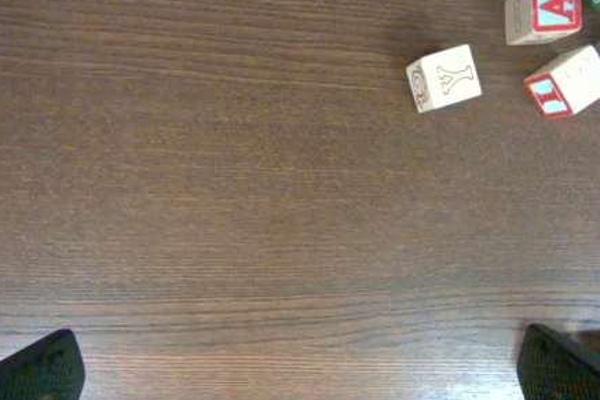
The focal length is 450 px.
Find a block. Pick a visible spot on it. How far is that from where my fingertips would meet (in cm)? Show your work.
Where the fingertips would meet: pixel (299, 353), depth ≈ 9.5 cm
Block: pixel (442, 74), depth ≈ 25.7 cm
Ahead = object depth − fingertip depth = 25.7 − 9.5 = 16.2 cm
Right of the fingertips ≈ 8.1 cm
Down from the fingertips ≈ -10.3 cm
Distance = √(ahead² + right² + down²) = √(16.2² + 8.1² + (-10.3)²) = 20.8 cm
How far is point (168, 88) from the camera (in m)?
0.28
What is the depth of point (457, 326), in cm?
30.1
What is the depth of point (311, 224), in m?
0.29
